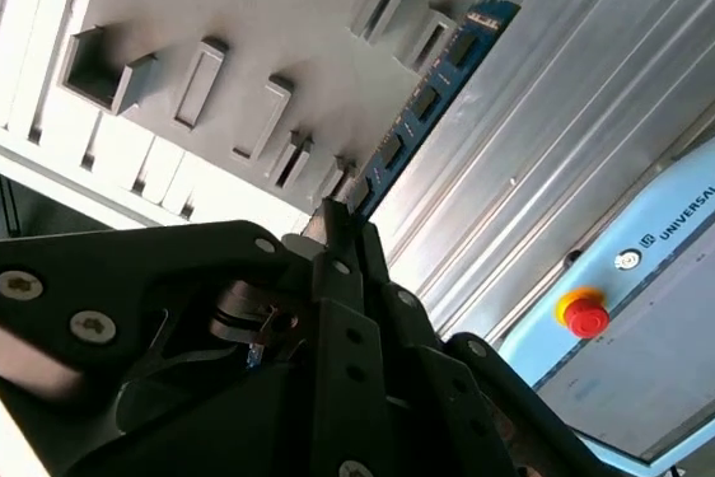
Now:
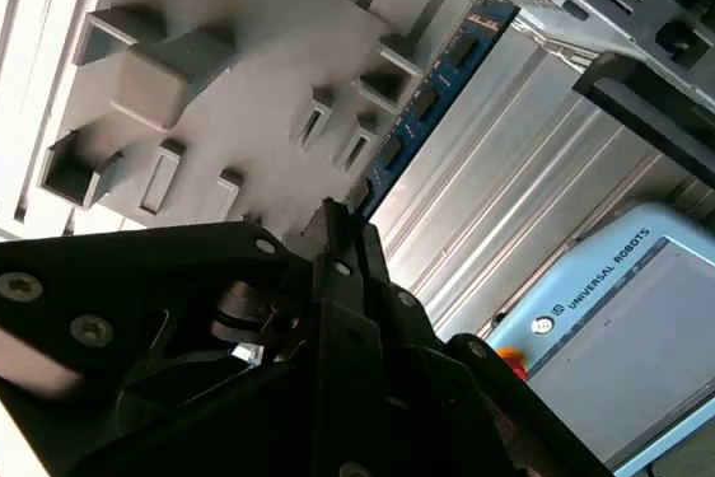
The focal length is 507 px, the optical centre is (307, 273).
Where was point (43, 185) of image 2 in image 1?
[66, 83]
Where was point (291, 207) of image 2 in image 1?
[349, 119]
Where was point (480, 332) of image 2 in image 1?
[547, 276]
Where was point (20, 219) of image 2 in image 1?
[36, 140]
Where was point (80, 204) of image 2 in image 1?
[108, 107]
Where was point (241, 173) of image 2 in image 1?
[292, 80]
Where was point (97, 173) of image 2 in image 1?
[129, 68]
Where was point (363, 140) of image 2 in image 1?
[439, 29]
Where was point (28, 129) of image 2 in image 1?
[47, 27]
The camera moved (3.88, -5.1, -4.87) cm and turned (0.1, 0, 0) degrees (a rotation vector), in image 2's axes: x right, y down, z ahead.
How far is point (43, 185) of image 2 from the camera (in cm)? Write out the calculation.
Same point in image 1: (66, 83)
Lens distortion: small
Without the rotation = (66, 83) rotated by (-0.1, 0, 0) degrees = (66, 84)
Disparity in y = 84 − 185 = -101 px
Pixels from centre = 84 − 273 = -189 px
Depth = (focal length × move down − pixels from centre × move ahead) ÷ disparity = (507 × (-5.1) − (-189) × (-4.87)) ÷ (-101) = (-2585.7 − 920.43) ÷ (-101) = -3506.13 ÷ (-101) = 34.7 cm
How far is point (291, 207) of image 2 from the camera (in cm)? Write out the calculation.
Same point in image 1: (349, 119)
Lens distortion: small
Without the rotation = (349, 119) rotated by (-0.1, 0, 0) degrees = (349, 120)
Disparity in y = 120 − 207 = -87 px
Pixels from centre = 120 − 273 = -153 px
Depth = (focal length × move down − pixels from centre × move ahead) ÷ disparity = (507 × (-5.1) − (-153) × (-4.87)) ÷ (-87) = (-2585.7 − 745.11) ÷ (-87) = -3330.81 ÷ (-87) = 38.3 cm
